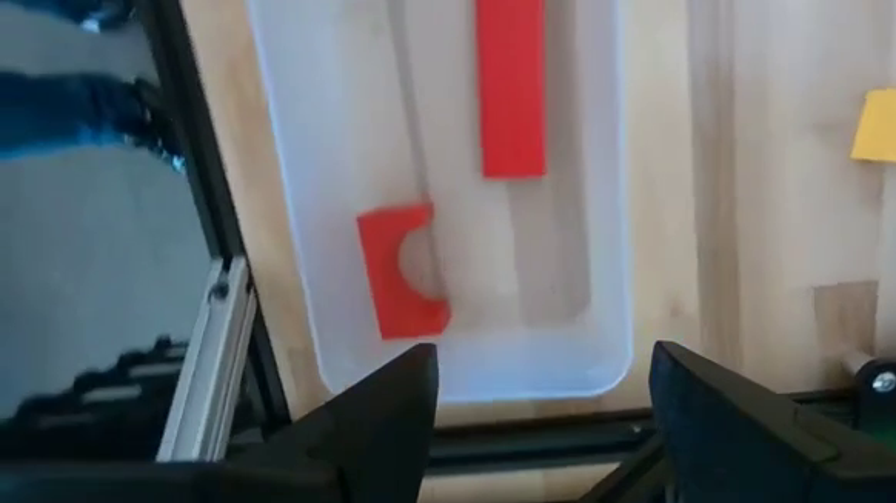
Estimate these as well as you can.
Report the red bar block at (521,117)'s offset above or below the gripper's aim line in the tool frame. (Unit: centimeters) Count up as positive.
4.4
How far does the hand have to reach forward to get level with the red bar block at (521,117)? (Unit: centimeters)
14.7
